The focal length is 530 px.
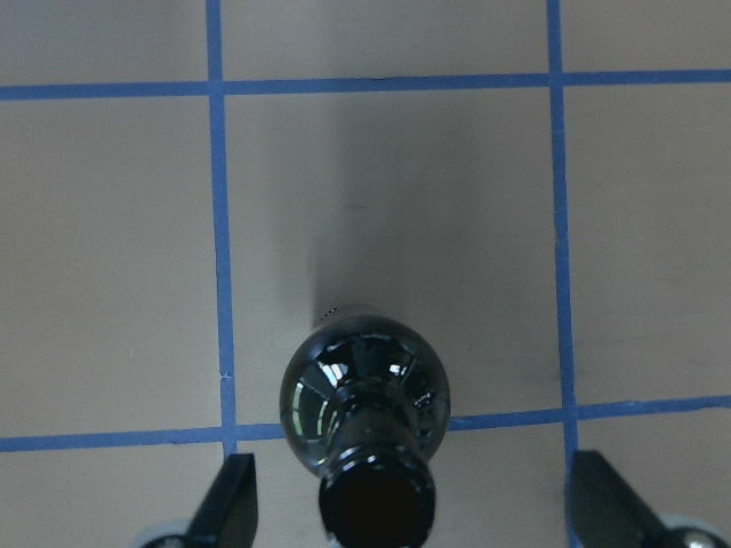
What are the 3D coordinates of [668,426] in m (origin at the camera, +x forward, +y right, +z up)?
(0.386, 0.218, -0.113)

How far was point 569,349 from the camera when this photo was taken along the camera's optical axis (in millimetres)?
381

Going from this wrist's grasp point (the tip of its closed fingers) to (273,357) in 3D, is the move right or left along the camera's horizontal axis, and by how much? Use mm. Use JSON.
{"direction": "left", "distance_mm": 80}

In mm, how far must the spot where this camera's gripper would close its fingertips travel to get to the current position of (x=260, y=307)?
228

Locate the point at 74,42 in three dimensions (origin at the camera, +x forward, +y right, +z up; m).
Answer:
(0.358, -0.201, 0.157)

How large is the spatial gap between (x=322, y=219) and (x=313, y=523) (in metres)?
0.214

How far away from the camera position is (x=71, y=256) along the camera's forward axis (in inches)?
14.17

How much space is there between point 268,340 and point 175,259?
0.085 metres

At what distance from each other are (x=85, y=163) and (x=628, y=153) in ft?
1.254

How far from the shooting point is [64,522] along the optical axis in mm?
361

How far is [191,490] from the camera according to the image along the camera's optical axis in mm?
366

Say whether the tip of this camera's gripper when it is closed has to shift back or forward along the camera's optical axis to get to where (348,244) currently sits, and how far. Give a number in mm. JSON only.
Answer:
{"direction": "forward", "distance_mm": 211}

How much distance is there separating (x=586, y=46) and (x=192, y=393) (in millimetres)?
372

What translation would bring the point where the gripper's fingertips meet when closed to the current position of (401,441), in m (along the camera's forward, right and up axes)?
(-0.028, -0.004, 0.016)

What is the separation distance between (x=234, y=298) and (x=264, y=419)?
8.7 cm

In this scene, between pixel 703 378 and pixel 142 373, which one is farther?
pixel 703 378

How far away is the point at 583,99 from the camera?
1.245 ft

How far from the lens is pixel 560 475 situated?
0.382 metres

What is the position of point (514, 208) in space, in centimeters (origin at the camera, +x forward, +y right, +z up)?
(37.8, 10.3, 4.6)

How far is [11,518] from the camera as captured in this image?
1.179 ft

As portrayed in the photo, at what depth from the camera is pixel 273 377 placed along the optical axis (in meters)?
0.369

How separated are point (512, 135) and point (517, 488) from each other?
25.3 centimetres

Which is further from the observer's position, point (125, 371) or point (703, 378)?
point (703, 378)

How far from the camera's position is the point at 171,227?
1.193ft
